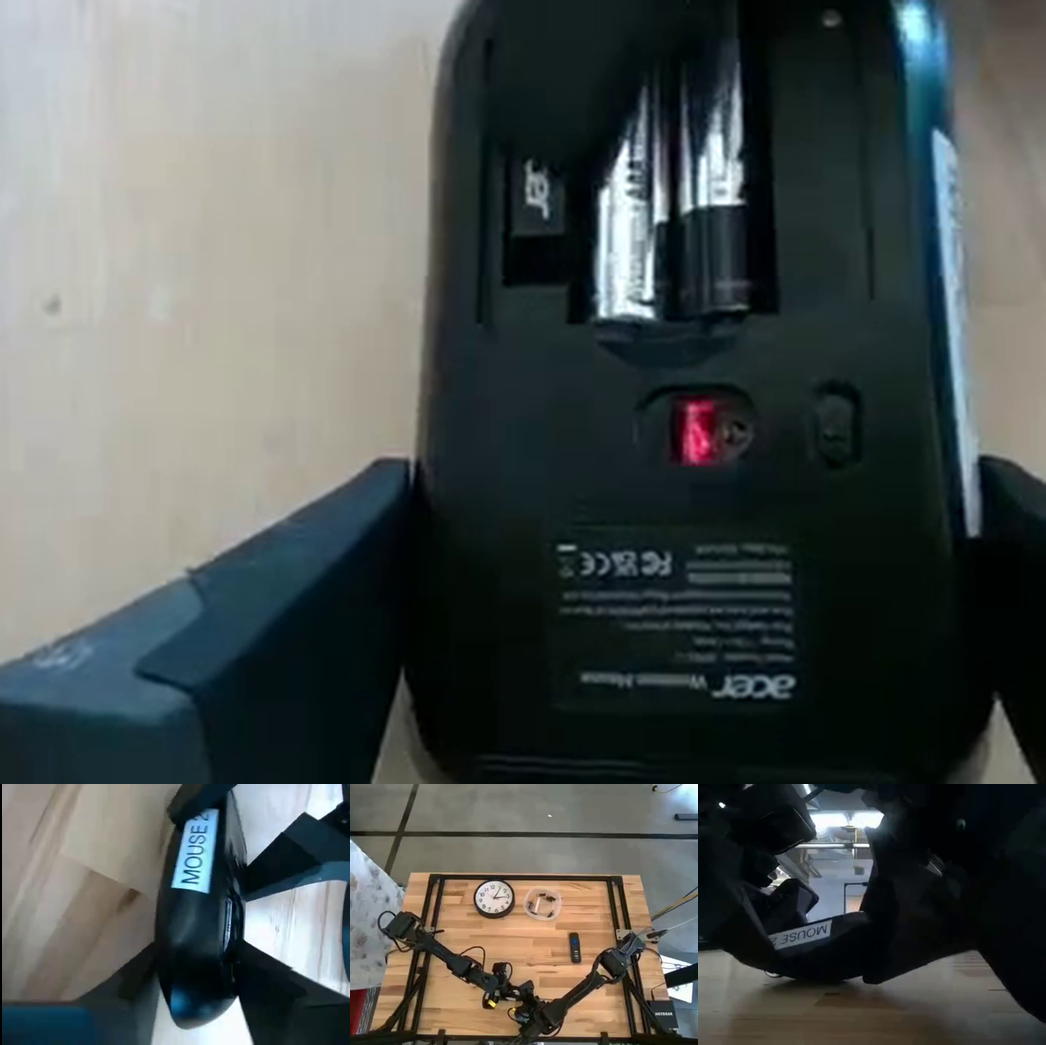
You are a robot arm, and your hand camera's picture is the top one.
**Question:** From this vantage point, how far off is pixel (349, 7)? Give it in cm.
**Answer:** 14.7

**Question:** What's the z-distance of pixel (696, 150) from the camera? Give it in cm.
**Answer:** 10.2

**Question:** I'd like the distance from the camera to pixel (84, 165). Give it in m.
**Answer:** 0.135

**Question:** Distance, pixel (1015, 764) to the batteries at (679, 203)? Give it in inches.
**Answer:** 3.0

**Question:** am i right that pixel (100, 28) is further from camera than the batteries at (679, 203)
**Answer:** yes

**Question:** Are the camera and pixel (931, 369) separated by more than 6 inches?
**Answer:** no

